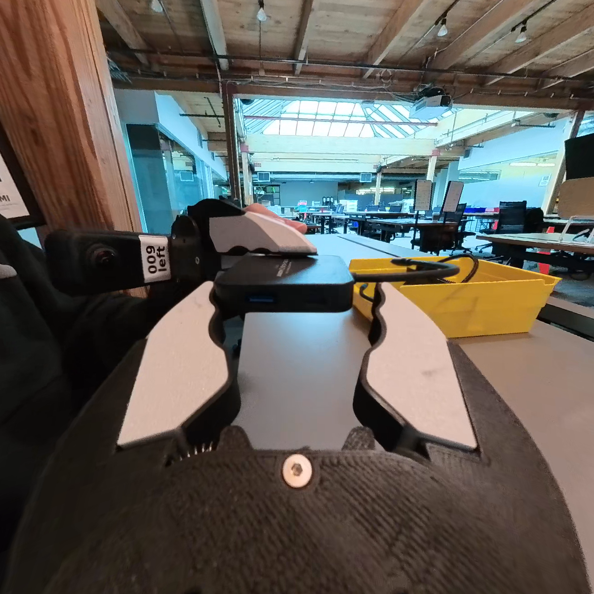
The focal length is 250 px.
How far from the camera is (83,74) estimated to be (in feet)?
1.79

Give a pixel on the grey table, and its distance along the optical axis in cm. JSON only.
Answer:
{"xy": [295, 369], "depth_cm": 34.5}

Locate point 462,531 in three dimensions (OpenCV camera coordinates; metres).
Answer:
(0.028, 0.040, 0.042)

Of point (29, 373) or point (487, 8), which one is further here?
point (487, 8)

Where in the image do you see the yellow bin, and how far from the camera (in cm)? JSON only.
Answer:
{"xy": [466, 308], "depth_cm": 39.8}

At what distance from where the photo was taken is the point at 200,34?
3.77 meters

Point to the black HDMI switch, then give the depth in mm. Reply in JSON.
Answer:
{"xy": [282, 279], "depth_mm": 113}

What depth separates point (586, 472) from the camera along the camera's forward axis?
21.0cm

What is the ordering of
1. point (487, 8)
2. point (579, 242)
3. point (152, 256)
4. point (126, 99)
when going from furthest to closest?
point (126, 99) > point (487, 8) > point (579, 242) > point (152, 256)

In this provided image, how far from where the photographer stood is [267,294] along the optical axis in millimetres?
109

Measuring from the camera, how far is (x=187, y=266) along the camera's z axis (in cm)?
21.3

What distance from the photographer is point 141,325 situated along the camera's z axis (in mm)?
317

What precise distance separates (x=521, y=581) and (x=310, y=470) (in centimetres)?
3.5

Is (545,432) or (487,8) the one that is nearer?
(545,432)

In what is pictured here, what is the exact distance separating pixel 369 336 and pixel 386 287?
0.085 feet

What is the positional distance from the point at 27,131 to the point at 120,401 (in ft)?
2.65

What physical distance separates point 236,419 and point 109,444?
227 millimetres

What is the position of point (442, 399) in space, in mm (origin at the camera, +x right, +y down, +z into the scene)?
(40, 28, 68)

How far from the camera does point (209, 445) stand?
0.07 meters

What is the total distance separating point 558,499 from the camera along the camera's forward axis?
0.162ft

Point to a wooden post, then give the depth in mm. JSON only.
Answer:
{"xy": [58, 112], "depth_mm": 533}

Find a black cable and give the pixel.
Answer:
[427,268]
